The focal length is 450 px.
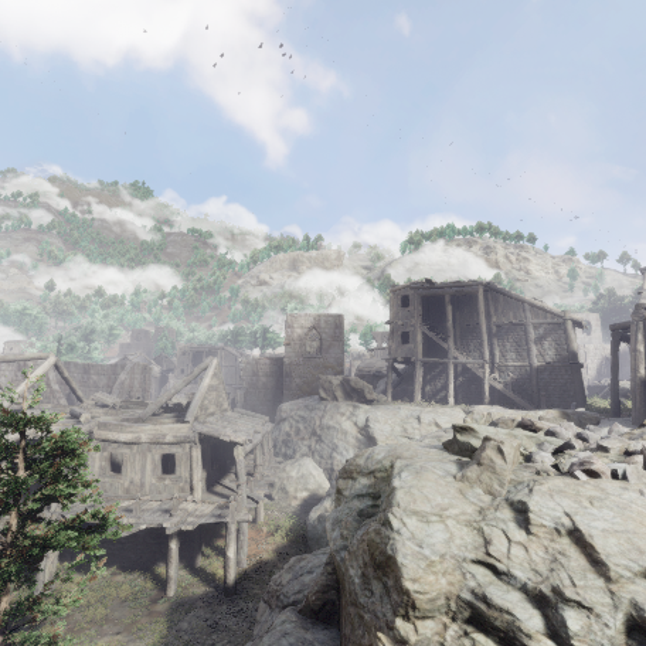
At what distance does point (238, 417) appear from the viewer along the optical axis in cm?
2714

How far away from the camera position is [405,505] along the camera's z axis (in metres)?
7.93

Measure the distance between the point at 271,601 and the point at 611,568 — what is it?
31.2 feet

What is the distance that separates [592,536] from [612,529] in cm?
35

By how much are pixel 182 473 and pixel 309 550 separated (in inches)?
254

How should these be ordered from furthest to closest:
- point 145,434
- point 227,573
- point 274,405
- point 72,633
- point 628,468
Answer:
1. point 274,405
2. point 145,434
3. point 227,573
4. point 72,633
5. point 628,468

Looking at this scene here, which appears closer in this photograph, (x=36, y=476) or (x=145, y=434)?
(x=36, y=476)

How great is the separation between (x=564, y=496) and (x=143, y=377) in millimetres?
43765

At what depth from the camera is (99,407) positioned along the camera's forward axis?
1113 inches

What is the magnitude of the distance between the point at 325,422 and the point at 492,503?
2358 cm

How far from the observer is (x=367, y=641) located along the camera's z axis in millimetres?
7643

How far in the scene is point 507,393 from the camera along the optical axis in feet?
99.9

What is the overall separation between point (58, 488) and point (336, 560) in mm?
6399

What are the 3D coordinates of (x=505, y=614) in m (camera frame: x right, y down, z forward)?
(2.42, 3.86, 6.62)

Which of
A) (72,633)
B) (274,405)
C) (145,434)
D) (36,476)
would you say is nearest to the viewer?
(36,476)

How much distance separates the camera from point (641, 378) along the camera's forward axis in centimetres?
2224

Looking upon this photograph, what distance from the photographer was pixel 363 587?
809 cm

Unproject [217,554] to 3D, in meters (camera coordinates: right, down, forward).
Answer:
(-4.73, 10.15, 21.11)

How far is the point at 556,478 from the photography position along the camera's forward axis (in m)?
8.22

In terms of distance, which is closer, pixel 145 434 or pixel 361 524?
pixel 361 524

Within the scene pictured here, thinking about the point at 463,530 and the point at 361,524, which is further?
the point at 361,524

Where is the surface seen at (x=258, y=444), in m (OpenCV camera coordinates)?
(-3.45, 6.27, 24.53)

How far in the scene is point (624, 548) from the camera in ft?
22.0
